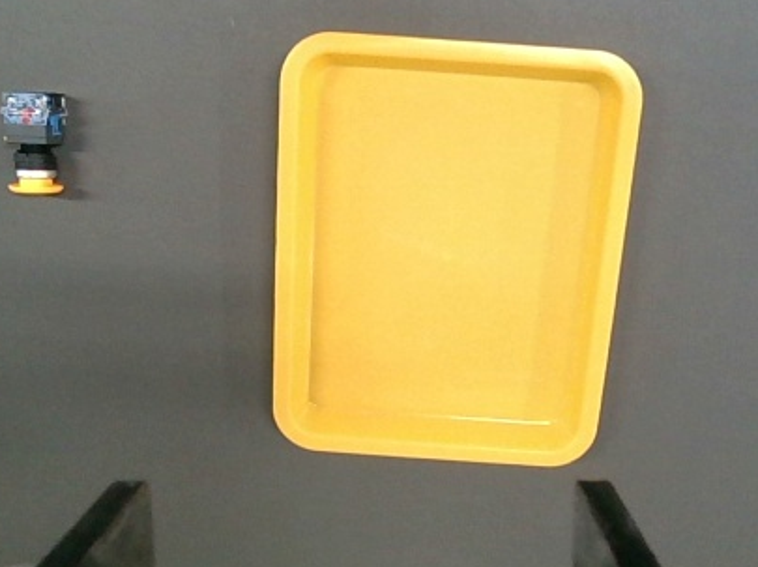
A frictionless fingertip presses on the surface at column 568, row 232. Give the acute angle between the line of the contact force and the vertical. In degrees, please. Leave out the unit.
1
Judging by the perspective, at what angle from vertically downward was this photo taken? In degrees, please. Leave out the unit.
16
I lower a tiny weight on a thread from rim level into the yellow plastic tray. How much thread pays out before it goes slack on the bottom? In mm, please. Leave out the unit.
26
